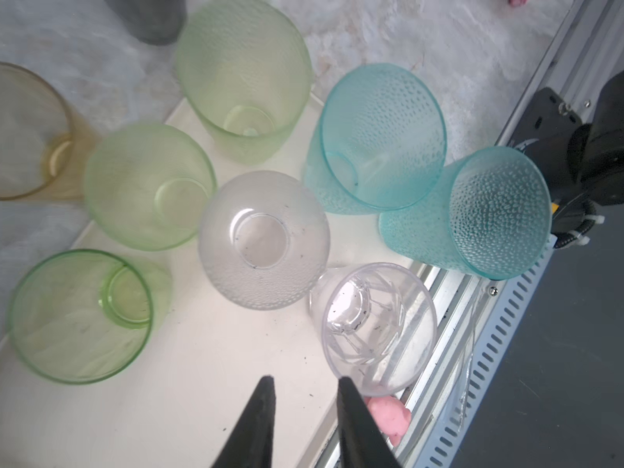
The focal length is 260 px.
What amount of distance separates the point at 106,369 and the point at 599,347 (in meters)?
0.52

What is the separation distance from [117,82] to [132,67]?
0.057 ft

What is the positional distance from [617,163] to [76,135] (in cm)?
38.4

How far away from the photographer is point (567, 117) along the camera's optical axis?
324 millimetres

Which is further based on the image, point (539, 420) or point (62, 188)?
point (539, 420)

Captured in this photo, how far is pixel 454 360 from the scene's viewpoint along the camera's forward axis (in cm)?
28.9

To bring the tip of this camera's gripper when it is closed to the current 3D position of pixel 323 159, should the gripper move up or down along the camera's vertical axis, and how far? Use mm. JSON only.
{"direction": "up", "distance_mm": 91}

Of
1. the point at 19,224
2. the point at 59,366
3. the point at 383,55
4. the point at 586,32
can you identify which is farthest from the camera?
the point at 586,32

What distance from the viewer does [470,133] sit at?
0.995 ft

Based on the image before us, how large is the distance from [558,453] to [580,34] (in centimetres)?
48.2

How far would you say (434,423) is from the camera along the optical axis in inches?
11.07

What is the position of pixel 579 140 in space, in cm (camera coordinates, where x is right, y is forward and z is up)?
(24.1, 24.2, 7.9)

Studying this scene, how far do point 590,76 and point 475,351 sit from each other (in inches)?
13.87

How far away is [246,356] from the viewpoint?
242 mm

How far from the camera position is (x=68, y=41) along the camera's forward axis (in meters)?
0.22

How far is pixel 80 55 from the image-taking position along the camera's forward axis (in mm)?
226

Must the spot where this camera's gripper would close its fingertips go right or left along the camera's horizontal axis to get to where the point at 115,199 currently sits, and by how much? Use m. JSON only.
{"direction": "left", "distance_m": 0.114}

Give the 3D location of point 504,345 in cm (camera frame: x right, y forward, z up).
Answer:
(22.3, 30.5, -12.1)

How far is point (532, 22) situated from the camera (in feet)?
1.07

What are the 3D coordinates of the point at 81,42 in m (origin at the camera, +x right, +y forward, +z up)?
(-0.199, 0.226, 0.154)

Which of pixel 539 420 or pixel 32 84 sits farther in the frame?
pixel 539 420

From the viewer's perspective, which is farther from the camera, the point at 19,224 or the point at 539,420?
the point at 539,420

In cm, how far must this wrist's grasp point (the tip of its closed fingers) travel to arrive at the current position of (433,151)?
14.9

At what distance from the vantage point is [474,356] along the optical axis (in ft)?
0.97

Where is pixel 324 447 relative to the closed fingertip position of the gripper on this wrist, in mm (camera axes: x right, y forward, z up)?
(14, 160, -143)

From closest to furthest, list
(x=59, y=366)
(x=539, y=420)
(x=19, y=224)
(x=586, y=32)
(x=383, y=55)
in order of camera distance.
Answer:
(x=59, y=366) → (x=19, y=224) → (x=383, y=55) → (x=539, y=420) → (x=586, y=32)

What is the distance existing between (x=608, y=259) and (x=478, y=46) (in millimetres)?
299
